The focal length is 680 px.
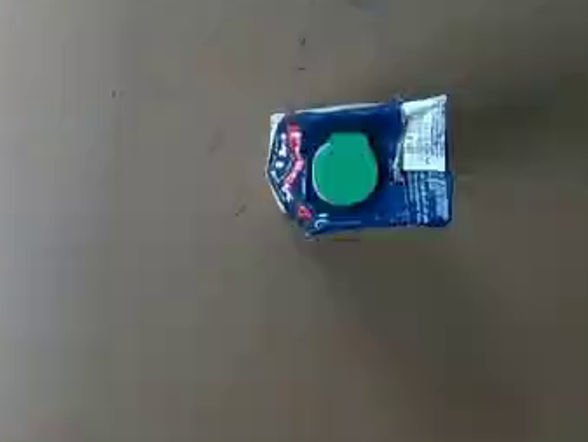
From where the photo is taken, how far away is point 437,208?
0.348 meters

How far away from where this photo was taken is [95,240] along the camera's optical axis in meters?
0.521

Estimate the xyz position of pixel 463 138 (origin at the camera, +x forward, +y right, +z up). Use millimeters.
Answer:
(545, 127, 61)

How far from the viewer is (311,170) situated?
0.349 metres

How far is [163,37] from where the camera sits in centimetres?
51.5

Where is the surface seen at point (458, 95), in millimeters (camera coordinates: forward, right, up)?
(542, 121, 94)

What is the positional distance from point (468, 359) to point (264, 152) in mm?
232

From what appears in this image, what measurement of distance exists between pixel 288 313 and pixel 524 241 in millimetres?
191

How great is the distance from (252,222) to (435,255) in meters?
0.146

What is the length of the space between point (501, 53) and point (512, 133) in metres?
0.060

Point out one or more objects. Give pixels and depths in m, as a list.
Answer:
- milk carton [355, 168]: 0.346 m

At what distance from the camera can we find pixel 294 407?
0.549 m

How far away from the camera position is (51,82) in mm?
508

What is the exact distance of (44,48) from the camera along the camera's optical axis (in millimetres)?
506

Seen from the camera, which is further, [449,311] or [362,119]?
[449,311]

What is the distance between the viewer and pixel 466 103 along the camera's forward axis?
543 mm

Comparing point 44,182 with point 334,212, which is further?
point 44,182

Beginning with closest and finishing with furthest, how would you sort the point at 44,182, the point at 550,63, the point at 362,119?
the point at 362,119 → the point at 44,182 → the point at 550,63
